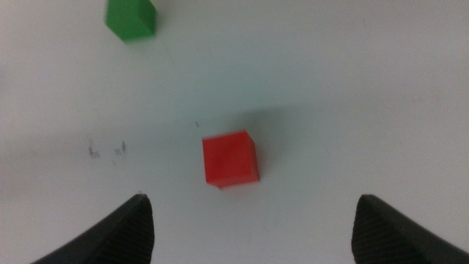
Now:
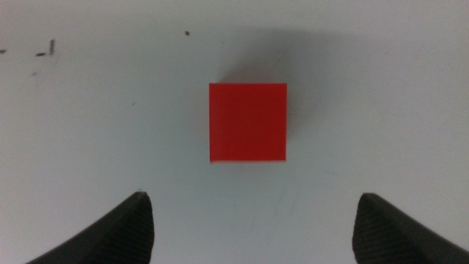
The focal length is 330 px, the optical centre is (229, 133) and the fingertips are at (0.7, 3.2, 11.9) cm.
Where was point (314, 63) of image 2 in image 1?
[274, 124]
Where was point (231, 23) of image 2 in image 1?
[221, 113]
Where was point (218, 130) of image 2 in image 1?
[209, 163]
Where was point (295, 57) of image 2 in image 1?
[261, 123]
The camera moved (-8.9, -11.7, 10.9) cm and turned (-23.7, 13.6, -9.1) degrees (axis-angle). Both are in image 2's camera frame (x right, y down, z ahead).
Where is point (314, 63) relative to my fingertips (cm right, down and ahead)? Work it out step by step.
In image 1: (274, 124)
Lens distortion: small
Without the rotation = (274, 124) rotated by (23.7, -13.6, 9.1) degrees = (208, -21)
Disparity in x = 208 - 314 = -106 px
Pixels from centre = 208 - 229 = -21 px
Depth = (focal length × move right - pixels from centre × move ahead) / disparity = (330 × (-8.9) - (-21) × 10.9) / (-106) = (-2937 - (-228.9)) / (-106) = -2708.1 / (-106) = 25.5 cm
Right of the camera = (x - centre x) × depth / focal length = (314 - 229) × 25.5 / 330 = 6.6 cm
Down from the camera = (y - centre y) × depth / focal length = (63 - 133) × 25.5 / 330 = -5.4 cm
From the fingertips = (right, down, depth) - fingertips = (6.6, -5.4, 25.5) - (0.7, 3.2, 11.9) = (5.9, -8.6, 13.6) cm
Would the fingertips close on that exact spot? no
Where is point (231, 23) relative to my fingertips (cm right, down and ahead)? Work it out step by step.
In image 1: (221, 113)
Lens distortion: small
Without the rotation = (221, 113) rotated by (23.7, -13.6, 9.1) degrees = (150, -48)
Disparity in x = 150 - 231 = -81 px
Pixels from centre = 150 - 229 = -79 px
Depth = (focal length × move right - pixels from centre × move ahead) / disparity = (330 × (-8.9) - (-79) × 10.9) / (-81) = (-2937 - (-861.1)) / (-81) = -2075.9 / (-81) = 25.6 cm
Right of the camera = (x - centre x) × depth / focal length = (231 - 229) × 25.6 / 330 = 0.2 cm
Down from the camera = (y - centre y) × depth / focal length = (23 - 133) × 25.6 / 330 = -8.5 cm
From the fingertips = (right, down, depth) - fingertips = (0.2, -8.5, 25.6) - (0.7, 3.2, 11.9) = (-0.5, -11.7, 13.7) cm
Would the fingertips close on that exact spot? no
